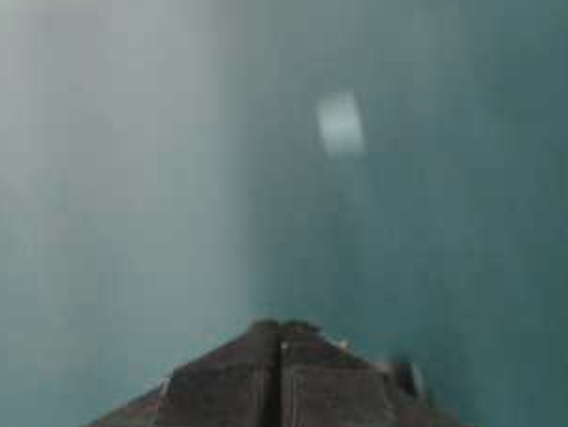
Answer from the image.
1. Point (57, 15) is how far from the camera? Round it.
17 inches
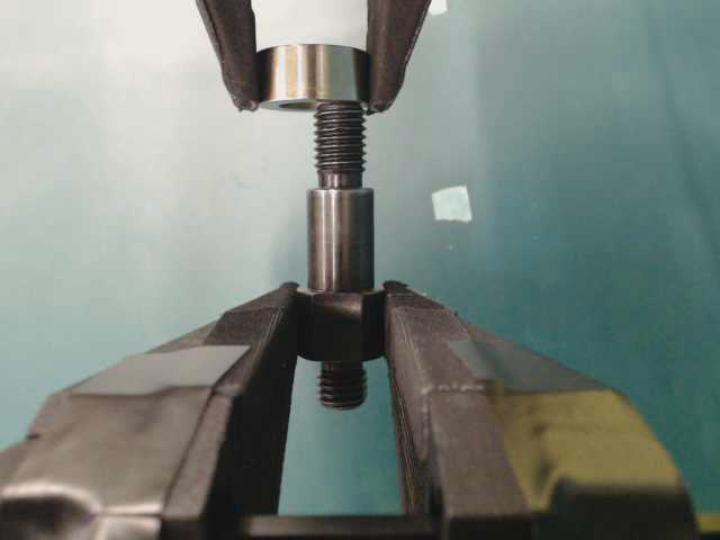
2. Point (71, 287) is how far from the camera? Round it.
10 inches
